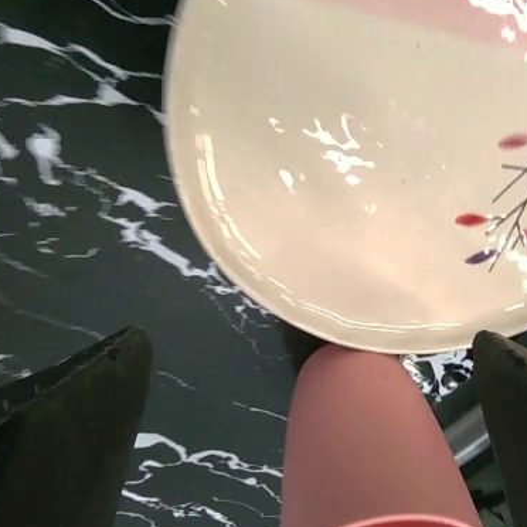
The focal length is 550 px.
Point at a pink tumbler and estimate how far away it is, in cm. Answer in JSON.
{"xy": [359, 522], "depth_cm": 17.8}
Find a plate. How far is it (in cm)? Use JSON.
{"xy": [438, 125], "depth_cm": 21.3}
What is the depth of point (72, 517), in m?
0.101
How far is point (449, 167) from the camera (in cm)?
22.2
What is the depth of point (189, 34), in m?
0.187
